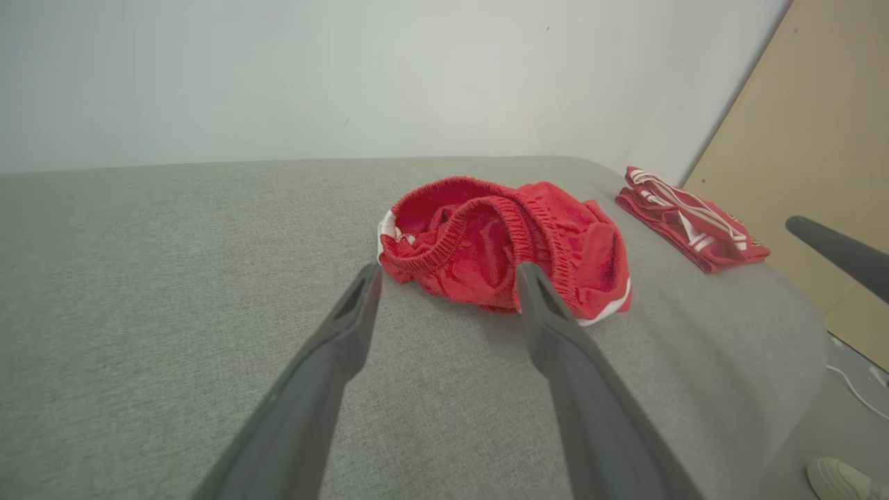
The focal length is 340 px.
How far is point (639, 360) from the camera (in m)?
0.257
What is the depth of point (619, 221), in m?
0.421
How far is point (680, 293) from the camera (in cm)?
33.6
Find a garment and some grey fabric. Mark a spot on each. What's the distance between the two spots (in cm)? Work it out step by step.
Garment: at (467, 226), depth ~ 22.2 cm
Grey fabric: at (180, 266), depth ~ 21.7 cm
Difference in the image plane ~ 19.2 cm
Depth difference = 22.2 - 21.7 = 0.5 cm
Total distance = sqrt(difference in the image plane**2 + depth difference**2) = sqrt(19.2**2 + 0.5**2) = 19.2 cm
